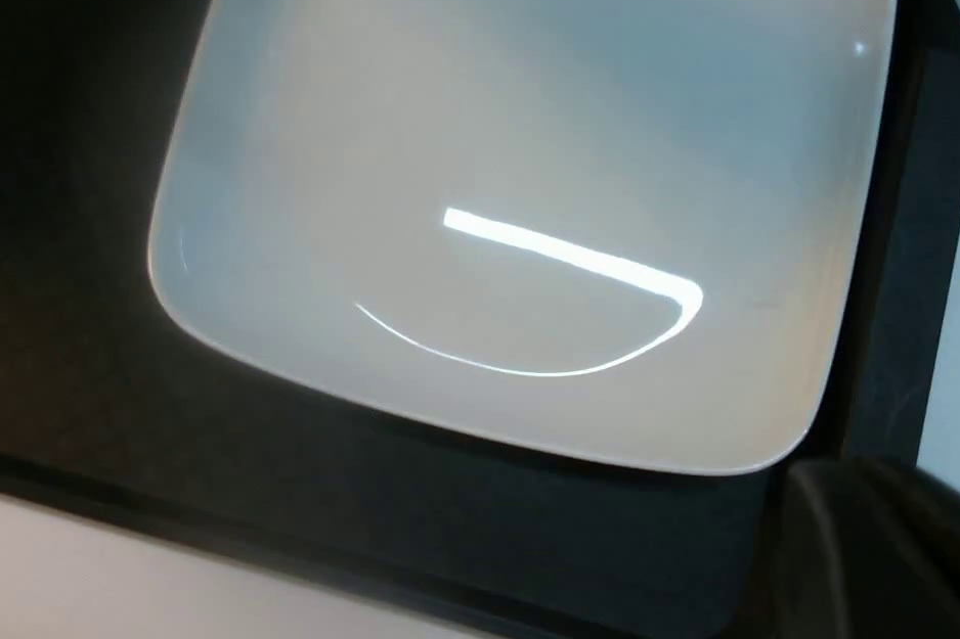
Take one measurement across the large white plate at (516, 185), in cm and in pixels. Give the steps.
True span ≈ 25.1 cm
Edge pixels: (186, 93), (863, 202)
Span in the image = √((863 - 186)² + (202 - 93)²) = 686 px
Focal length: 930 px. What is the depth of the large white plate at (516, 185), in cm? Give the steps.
Distance from the camera = focal length × true span / span in the image = 930 × 25.1 / 686 = 34.0 cm
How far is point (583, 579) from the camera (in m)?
0.32
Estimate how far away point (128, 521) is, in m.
0.32
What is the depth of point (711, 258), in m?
0.34
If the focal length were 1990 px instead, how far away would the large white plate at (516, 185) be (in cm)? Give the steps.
Distance from the camera = focal length × true span / span in the image = 1990 × 25.1 / 686 = 72.8 cm
